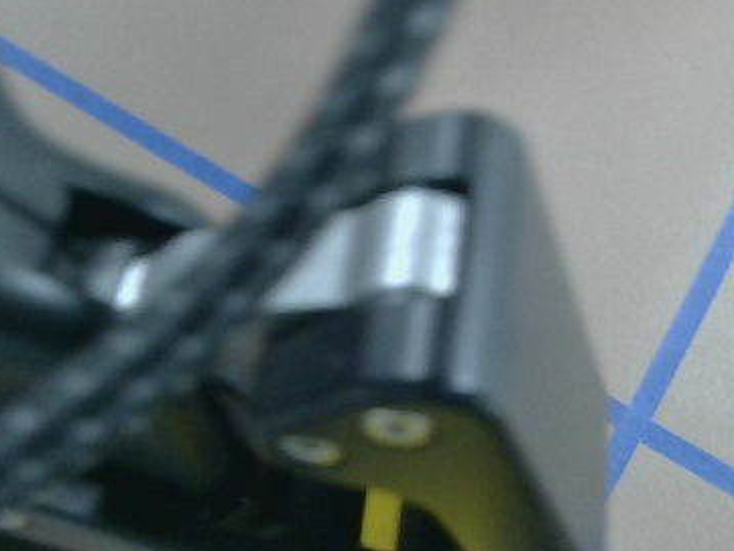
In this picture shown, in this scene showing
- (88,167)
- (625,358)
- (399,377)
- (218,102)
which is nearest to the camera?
(399,377)

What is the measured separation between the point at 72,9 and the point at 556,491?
1.275 ft

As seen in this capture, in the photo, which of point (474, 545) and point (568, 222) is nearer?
point (474, 545)

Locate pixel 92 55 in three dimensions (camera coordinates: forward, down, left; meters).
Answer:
(0.408, -0.096, 0.120)

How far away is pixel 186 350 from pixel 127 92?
14.30 inches

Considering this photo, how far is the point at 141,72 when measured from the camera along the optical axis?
0.407 m

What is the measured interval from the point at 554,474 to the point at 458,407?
0.058 feet

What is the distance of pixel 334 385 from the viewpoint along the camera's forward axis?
0.071 metres

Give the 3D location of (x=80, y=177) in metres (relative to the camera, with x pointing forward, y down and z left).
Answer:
(0.087, -0.009, 0.027)

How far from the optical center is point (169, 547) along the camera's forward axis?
9.8cm

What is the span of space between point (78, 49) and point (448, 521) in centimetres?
36.8

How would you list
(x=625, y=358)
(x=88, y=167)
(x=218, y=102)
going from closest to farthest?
(x=88, y=167), (x=625, y=358), (x=218, y=102)

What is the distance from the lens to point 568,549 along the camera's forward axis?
9.0 centimetres

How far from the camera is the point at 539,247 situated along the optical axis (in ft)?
0.258

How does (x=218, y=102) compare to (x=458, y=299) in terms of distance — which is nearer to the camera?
(x=458, y=299)

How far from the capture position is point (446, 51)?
1.374ft

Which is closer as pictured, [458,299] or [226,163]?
[458,299]

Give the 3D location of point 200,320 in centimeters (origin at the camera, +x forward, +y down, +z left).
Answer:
(6.3, 0.3, 1.1)

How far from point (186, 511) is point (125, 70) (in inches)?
13.32

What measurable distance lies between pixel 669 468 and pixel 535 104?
0.527 ft

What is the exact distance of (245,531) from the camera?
10.2 cm

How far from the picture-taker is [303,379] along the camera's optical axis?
0.073 m

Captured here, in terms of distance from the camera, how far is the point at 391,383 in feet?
0.225
